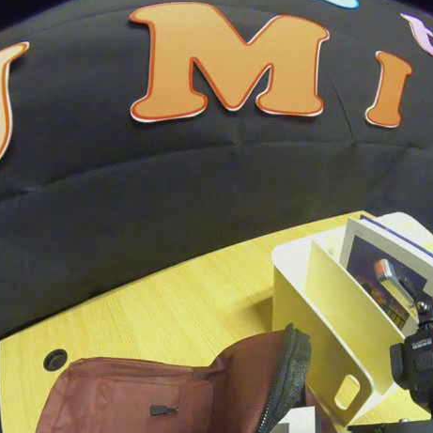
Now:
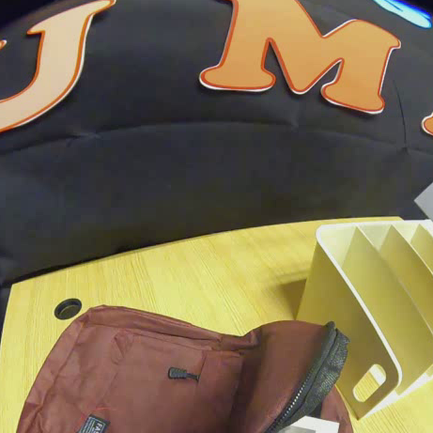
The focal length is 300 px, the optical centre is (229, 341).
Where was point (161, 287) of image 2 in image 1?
[138, 326]
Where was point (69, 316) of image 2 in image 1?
[58, 366]
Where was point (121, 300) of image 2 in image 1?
[102, 345]
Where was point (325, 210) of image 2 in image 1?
[287, 221]
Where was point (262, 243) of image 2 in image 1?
[229, 264]
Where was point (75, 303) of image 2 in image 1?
[61, 353]
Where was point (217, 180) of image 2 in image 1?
[171, 213]
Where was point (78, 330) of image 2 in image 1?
[64, 384]
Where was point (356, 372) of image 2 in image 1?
[332, 383]
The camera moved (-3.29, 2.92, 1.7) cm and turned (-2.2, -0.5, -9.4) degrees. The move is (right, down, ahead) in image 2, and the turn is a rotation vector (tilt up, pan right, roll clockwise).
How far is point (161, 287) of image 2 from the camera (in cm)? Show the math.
Match in image 1: (138, 326)
Lens distortion: too large to triangulate
Estimated depth ≈ 54.5 cm
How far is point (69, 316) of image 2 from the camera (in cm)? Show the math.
Match in image 1: (58, 366)
Lens distortion: too large to triangulate
Estimated depth ≈ 49.7 cm
